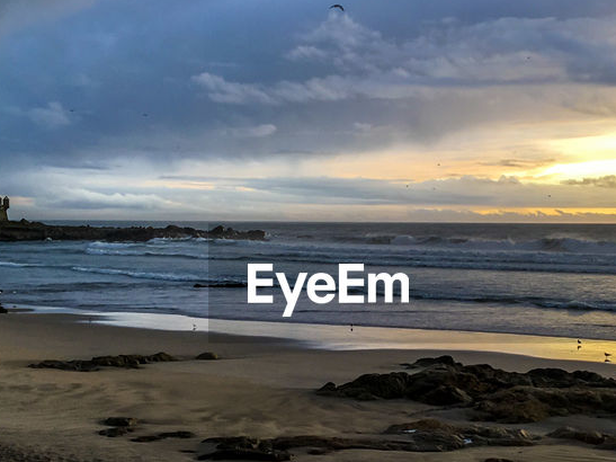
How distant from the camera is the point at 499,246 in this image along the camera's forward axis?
67739mm

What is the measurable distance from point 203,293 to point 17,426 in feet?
72.5

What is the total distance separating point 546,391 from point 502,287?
2158 centimetres

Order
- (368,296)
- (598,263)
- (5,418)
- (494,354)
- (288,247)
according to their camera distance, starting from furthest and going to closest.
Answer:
(288,247) → (598,263) → (368,296) → (494,354) → (5,418)

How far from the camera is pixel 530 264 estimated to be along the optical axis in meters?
47.2

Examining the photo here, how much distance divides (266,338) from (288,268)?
27959mm

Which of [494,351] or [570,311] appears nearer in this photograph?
[494,351]

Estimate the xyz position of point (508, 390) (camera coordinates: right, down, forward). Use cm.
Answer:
(268, 214, 1156)

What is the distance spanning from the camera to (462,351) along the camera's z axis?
57.0 feet

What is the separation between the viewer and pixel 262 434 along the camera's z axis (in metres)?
9.96

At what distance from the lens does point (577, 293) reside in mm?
30208

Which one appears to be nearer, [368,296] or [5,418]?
[5,418]

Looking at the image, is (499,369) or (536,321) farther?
(536,321)

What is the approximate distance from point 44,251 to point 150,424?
198 feet

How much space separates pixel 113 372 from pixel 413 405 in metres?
5.14

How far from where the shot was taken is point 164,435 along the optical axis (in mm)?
9726

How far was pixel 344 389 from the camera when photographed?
1238 centimetres

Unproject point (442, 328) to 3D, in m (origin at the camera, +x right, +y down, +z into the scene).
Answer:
(3.34, 2.43, 21.74)

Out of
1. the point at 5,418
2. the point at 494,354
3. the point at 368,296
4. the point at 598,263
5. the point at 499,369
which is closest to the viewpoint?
the point at 5,418

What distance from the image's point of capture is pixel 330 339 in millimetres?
19088

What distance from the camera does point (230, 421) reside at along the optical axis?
420 inches

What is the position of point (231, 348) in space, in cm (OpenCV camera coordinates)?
(-145, 232, 1761)

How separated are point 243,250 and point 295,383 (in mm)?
59450
